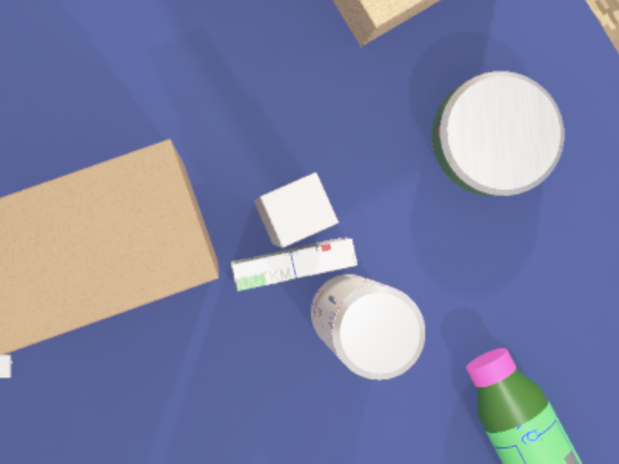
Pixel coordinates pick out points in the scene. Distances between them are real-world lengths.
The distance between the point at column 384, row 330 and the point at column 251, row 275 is 0.110 m.
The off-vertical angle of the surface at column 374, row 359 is 90 degrees.
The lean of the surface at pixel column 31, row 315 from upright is 90 degrees.
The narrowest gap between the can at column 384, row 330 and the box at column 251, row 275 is 0.008 m.
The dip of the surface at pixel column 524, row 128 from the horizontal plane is 0 degrees.
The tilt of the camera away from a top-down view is 5 degrees.
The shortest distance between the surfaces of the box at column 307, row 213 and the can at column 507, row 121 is 0.093 m.
